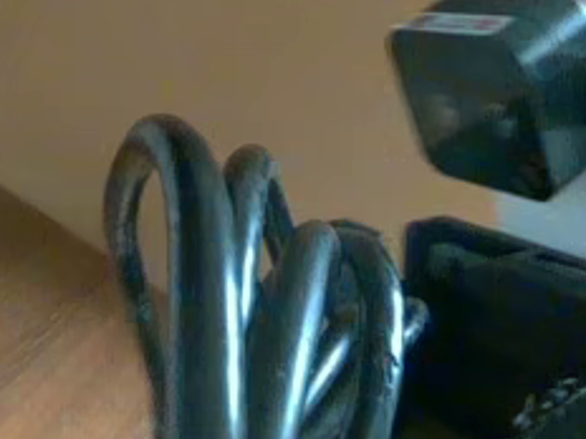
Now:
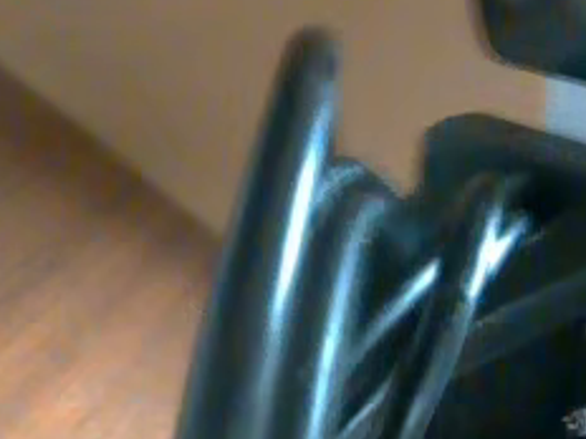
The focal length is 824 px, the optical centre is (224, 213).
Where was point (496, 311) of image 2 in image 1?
moved
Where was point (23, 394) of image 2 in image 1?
out of view
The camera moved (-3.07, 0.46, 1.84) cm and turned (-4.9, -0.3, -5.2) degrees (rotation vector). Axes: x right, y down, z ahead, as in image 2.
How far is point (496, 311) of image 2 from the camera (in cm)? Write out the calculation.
Same point in image 1: it moved, so can't triangulate
Depth by eye ≈ 15.3 cm
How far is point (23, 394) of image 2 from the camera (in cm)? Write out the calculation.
Same point in image 1: out of view, so can't triangulate
Depth by eye ≈ 61.9 cm
